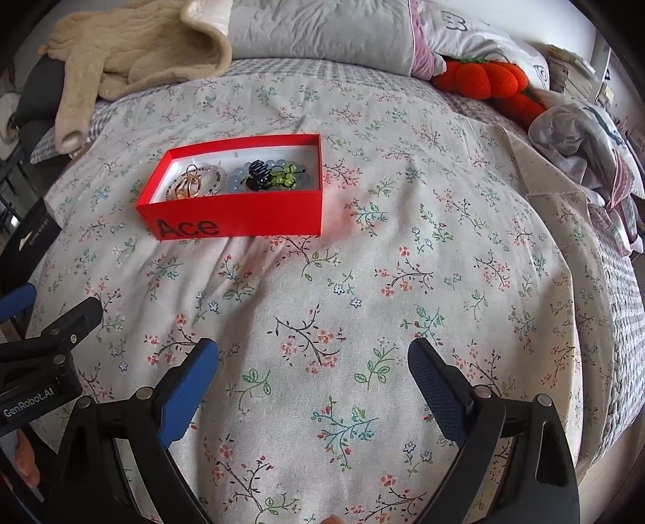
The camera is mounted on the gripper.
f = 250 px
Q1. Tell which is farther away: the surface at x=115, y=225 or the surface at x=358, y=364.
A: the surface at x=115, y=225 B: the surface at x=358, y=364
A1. A

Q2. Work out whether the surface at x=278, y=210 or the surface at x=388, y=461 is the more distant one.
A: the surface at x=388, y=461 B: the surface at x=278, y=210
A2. B

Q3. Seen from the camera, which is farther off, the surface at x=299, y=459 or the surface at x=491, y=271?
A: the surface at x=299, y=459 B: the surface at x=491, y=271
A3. B

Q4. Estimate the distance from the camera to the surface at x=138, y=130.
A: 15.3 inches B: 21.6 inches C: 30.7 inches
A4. A

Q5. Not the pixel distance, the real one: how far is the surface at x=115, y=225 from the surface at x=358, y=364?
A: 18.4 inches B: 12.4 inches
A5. B

